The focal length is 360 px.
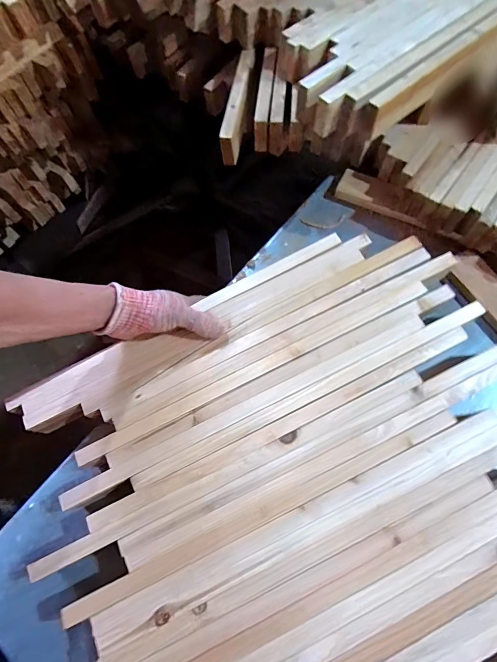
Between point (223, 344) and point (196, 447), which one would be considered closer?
point (196, 447)

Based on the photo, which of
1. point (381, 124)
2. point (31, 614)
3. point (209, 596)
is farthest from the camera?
point (381, 124)

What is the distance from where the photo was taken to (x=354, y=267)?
49.6 centimetres

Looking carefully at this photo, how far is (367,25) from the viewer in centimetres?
51.8

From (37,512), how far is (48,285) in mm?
291

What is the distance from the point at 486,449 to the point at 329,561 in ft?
0.70

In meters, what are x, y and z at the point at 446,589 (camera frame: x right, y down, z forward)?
(0.196, 0.256, 0.357)

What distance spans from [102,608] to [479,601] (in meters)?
0.38

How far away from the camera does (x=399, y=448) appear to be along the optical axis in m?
0.41

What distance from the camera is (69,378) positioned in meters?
0.47

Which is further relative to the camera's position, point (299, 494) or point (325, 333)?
point (325, 333)

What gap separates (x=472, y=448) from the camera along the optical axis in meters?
0.41

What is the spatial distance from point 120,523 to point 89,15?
0.83 meters

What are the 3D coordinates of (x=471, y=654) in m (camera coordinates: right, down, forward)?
(0.207, 0.300, 0.334)

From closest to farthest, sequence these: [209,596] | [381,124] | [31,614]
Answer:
1. [209,596]
2. [31,614]
3. [381,124]

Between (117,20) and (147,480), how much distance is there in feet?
2.61

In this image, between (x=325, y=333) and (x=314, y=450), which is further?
(x=325, y=333)

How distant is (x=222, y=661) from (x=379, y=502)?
0.22 metres

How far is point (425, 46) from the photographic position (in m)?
0.50

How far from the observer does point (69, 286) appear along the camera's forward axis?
1.297 feet

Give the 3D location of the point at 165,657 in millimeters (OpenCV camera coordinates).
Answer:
(-80, 315, 348)

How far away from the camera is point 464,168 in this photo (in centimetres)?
52.7

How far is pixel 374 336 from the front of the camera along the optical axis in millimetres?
458
